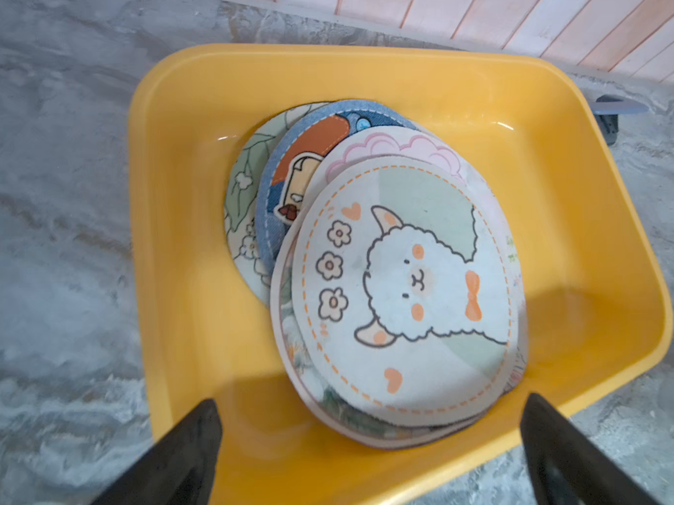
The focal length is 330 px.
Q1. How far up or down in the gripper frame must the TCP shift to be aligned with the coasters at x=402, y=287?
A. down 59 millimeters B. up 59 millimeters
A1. A

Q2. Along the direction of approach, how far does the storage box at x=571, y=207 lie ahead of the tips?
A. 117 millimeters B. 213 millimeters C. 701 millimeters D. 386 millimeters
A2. B

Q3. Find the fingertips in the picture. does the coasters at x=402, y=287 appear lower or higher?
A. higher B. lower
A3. A

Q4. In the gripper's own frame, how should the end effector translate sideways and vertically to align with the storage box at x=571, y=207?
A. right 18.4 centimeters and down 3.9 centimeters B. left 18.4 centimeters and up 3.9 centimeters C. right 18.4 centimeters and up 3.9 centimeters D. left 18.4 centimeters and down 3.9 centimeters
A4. A

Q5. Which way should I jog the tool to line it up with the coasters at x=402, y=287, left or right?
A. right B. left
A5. A

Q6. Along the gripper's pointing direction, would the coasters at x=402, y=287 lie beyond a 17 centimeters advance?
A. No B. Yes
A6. A

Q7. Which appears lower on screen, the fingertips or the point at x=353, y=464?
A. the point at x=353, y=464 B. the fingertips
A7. A

